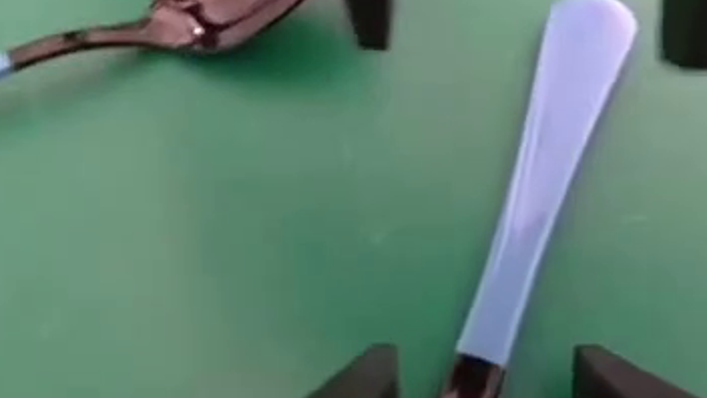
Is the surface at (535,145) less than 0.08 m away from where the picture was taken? no
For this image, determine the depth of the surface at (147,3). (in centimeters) The surface at (147,3) sits about 17.4 cm away.
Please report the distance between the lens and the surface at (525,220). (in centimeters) 12.7 cm or so.
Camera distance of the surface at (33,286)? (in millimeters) That's 127 mm.
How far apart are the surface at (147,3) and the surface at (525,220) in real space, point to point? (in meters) I get 0.111 m.
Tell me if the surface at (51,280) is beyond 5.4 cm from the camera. yes
